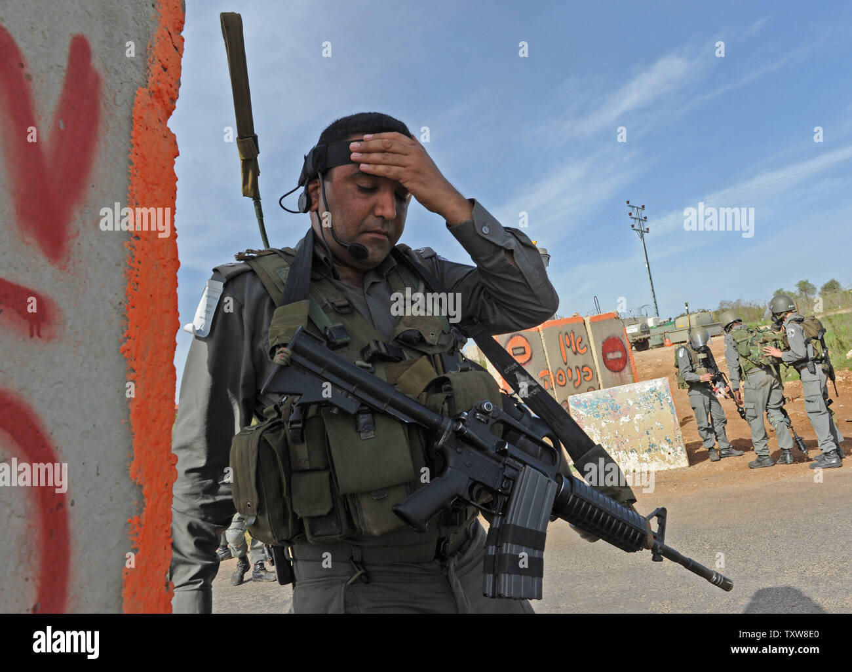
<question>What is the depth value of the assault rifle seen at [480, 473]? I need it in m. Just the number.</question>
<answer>1.32</answer>
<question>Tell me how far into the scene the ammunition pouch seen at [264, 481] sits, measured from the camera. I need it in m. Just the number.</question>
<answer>1.21</answer>
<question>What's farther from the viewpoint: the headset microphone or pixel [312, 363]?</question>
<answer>headset microphone</answer>
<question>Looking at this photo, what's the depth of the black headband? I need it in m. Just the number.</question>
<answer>1.41</answer>
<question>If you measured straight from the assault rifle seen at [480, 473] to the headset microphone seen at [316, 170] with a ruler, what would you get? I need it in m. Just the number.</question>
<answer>0.59</answer>
